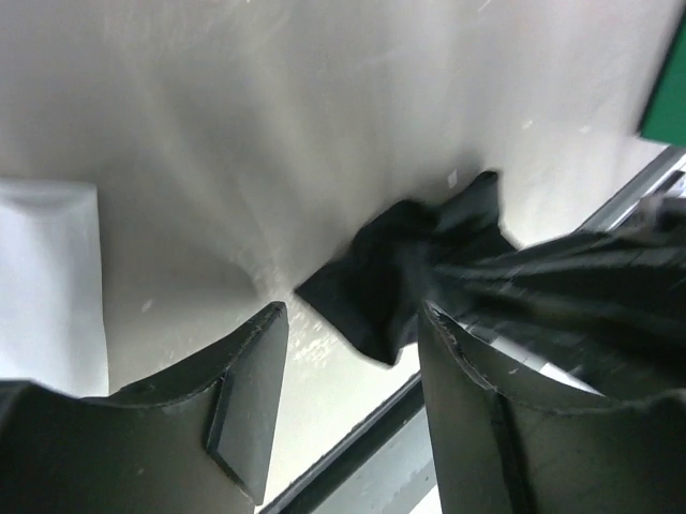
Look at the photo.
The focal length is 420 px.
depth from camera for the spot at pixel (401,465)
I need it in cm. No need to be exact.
29

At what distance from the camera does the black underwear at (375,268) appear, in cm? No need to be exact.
17

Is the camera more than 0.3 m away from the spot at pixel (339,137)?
No.

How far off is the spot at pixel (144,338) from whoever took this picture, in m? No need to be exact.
0.13

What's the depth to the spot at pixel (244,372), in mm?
93

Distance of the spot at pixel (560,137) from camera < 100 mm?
No.

